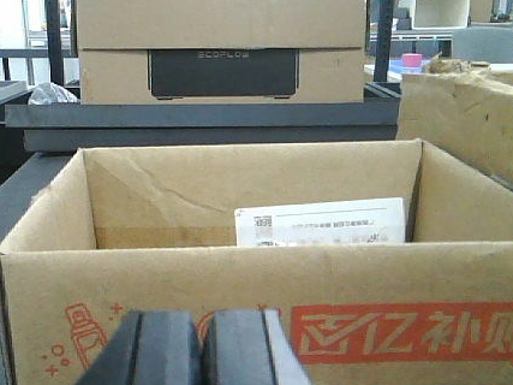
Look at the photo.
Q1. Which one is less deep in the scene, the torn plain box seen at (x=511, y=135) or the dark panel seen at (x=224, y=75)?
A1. The torn plain box is in front.

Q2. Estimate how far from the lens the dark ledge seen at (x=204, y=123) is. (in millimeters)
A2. It's 950 mm away.

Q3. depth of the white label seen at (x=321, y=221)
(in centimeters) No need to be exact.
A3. It's 35 cm away.

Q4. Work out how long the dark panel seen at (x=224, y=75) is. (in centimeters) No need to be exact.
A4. I make the dark panel seen at (x=224, y=75) about 24 cm.

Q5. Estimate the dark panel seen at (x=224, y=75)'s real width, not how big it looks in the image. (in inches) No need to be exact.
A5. Probably around 3 in.

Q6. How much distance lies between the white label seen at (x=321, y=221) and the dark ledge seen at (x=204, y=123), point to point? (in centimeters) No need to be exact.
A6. It comes to 62 cm.

